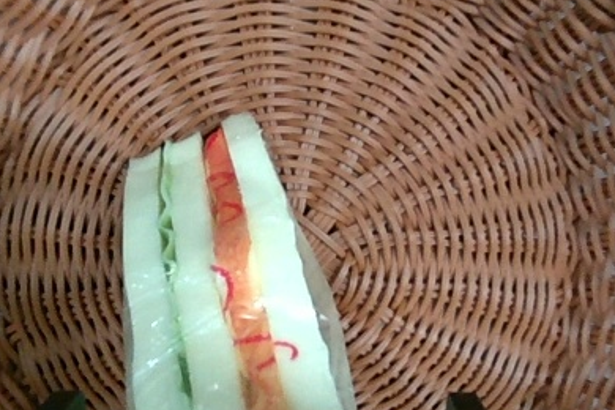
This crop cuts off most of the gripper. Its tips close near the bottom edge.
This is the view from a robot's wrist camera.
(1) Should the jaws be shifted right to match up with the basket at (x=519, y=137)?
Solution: Yep.
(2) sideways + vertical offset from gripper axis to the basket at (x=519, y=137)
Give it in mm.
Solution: Right: 87 millimeters / up: 68 millimeters.
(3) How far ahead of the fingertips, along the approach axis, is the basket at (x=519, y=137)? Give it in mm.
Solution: 71 millimeters.
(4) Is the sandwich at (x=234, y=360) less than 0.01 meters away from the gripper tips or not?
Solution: Nope.
